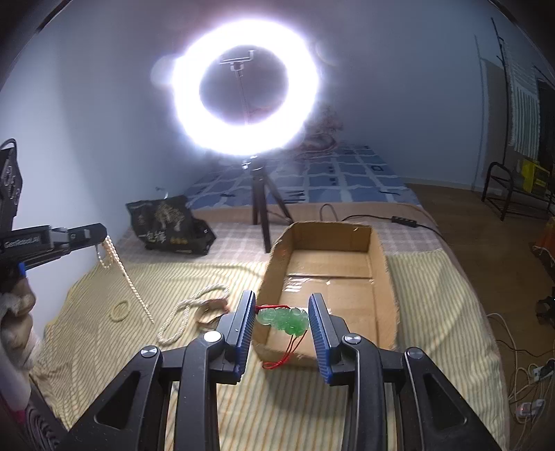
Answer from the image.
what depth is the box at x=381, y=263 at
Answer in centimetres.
Close to 30.9 centimetres.
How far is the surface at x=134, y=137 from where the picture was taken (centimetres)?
61.6 centimetres.
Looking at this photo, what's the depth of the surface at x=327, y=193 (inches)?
The camera is 28.0 inches from the surface at x=327, y=193.
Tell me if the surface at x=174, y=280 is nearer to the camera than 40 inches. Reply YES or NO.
YES
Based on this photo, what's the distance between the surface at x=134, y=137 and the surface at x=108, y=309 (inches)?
The distance is about 25.3 inches.
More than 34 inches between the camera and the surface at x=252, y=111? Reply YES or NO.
NO
